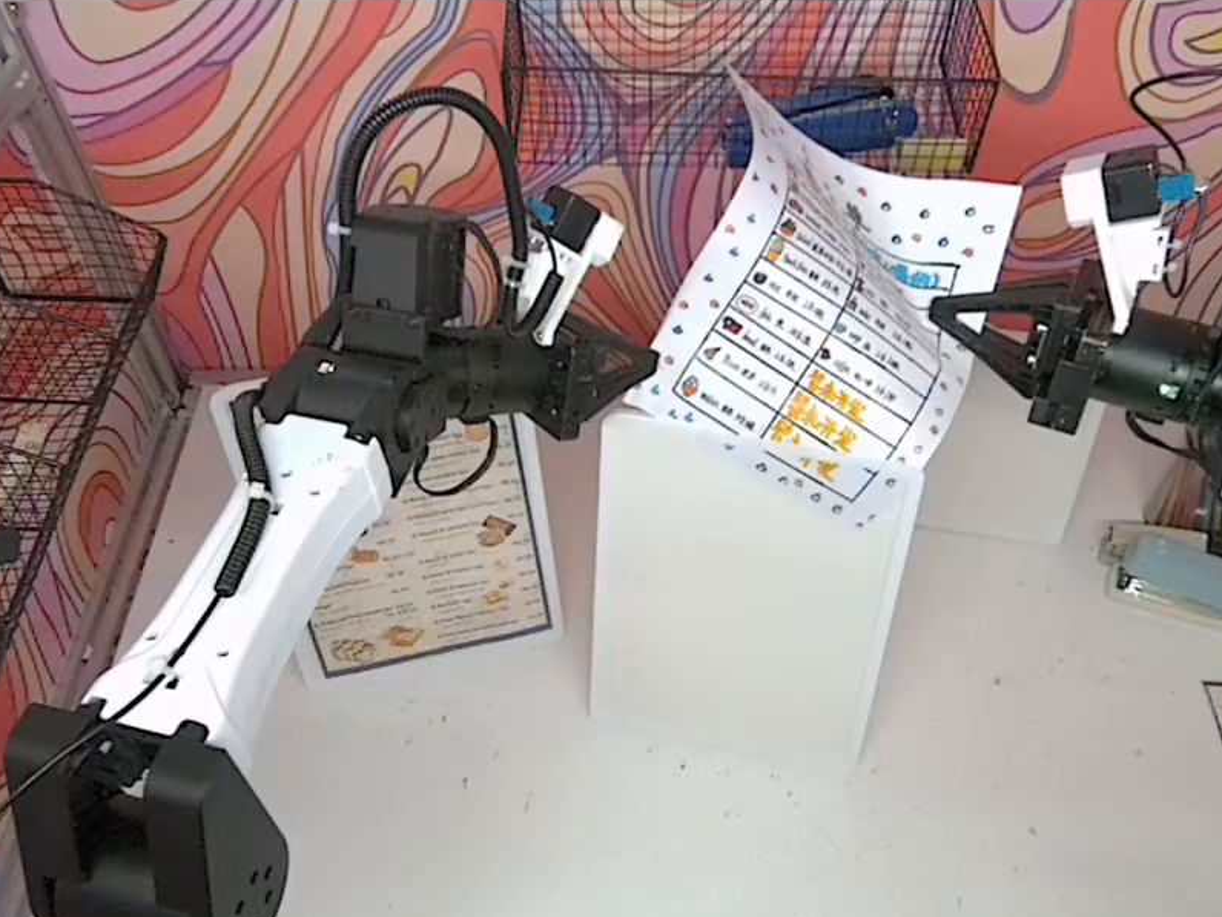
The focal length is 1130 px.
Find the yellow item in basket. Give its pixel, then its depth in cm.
(926, 151), 85.6 cm
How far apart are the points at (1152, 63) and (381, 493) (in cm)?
81.3
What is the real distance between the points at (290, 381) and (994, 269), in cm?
39.8
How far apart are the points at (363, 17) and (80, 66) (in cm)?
25.6
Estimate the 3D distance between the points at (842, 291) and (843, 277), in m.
0.01
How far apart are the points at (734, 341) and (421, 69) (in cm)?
43.8
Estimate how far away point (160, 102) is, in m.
1.01
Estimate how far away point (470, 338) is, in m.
0.68
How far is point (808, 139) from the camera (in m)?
0.64
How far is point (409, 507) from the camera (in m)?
0.90
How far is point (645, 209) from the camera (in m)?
1.12
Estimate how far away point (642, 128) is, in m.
1.04
